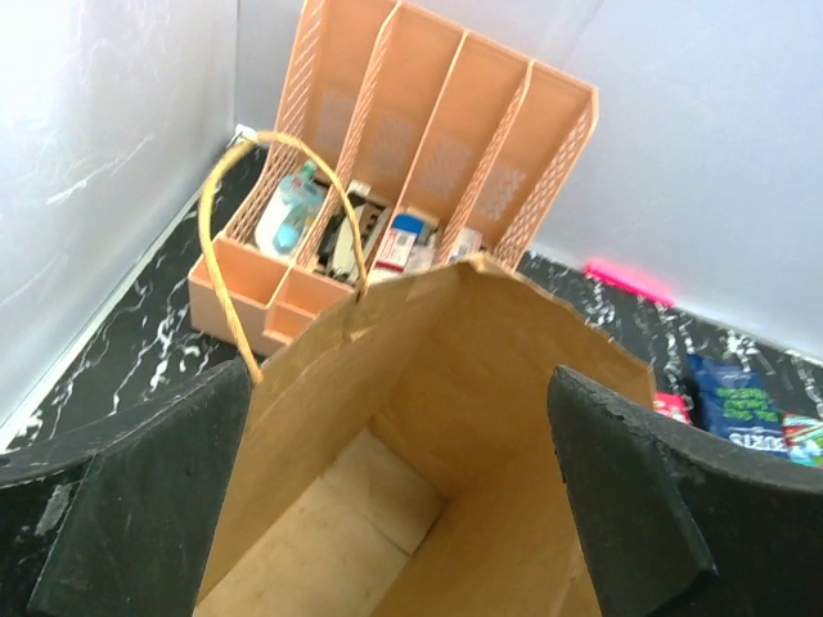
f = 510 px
Tell me the sideways distance I'd have to cover to line up with the paper bag at x=489, y=373.
right 6.5 cm
20 cm forward along the gripper axis — would that still leave it short of the paper bag at x=489, y=373? (Y/N)
N
